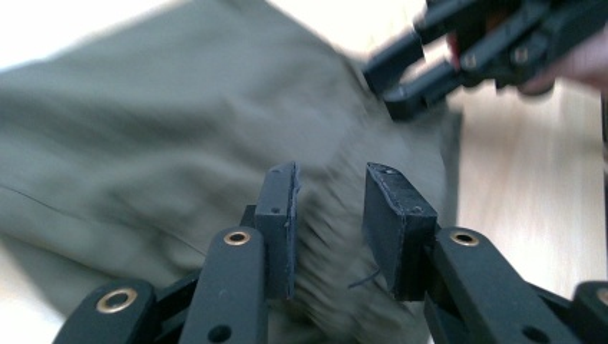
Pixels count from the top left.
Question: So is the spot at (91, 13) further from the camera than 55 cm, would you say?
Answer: Nope

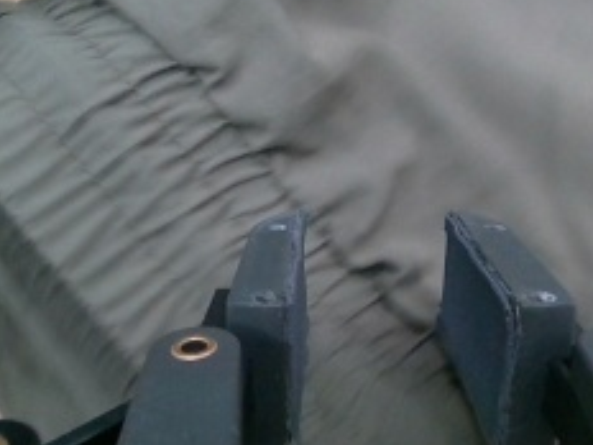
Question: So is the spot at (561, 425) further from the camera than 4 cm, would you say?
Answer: Yep

